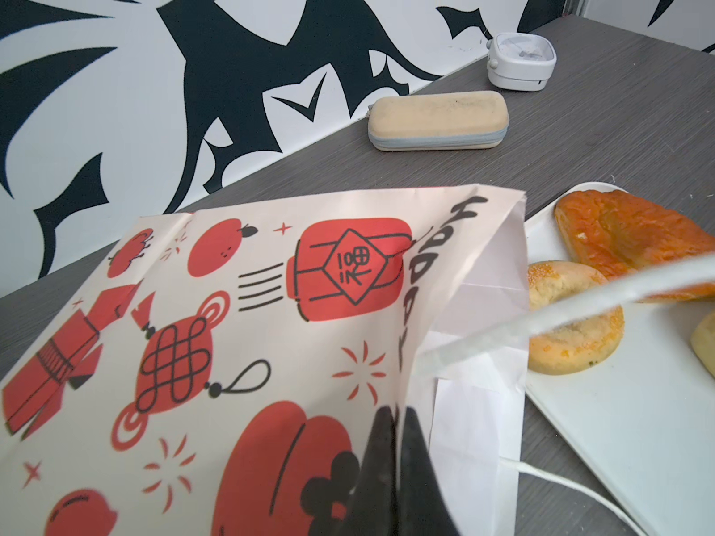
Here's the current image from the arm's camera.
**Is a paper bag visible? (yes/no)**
yes

